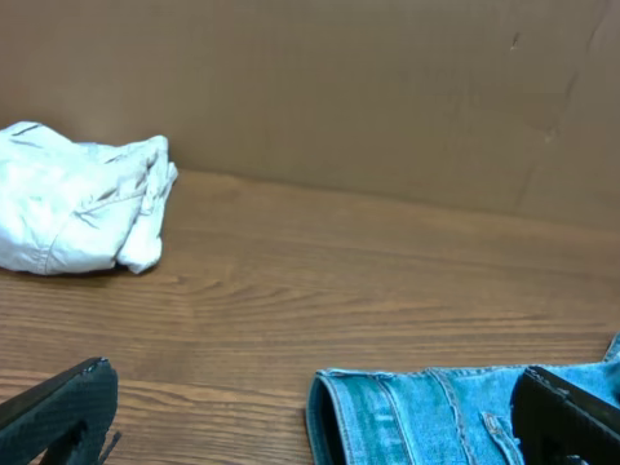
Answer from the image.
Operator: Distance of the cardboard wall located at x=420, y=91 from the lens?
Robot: 56.3 centimetres
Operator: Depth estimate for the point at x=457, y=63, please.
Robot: 54.4 centimetres
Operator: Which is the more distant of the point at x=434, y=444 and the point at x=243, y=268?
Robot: the point at x=243, y=268
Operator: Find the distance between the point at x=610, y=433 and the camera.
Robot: 6.6 centimetres
